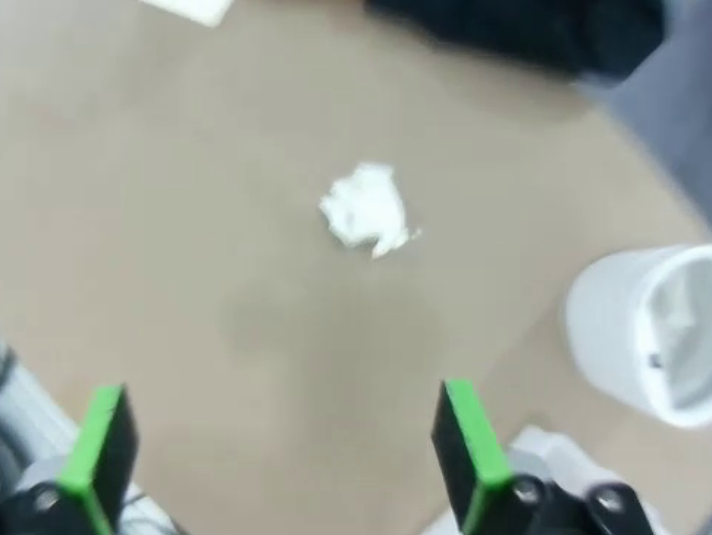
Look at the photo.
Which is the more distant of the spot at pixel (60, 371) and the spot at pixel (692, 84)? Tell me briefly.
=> Looks like the spot at pixel (692, 84).
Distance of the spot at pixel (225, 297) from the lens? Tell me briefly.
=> 47.0 cm from the camera.
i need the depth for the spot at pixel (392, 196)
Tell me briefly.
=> Estimated at 46.3 cm.
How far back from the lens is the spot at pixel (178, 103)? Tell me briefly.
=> Close to 47.1 cm.
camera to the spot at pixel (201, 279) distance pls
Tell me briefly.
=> Approximately 46.9 cm.
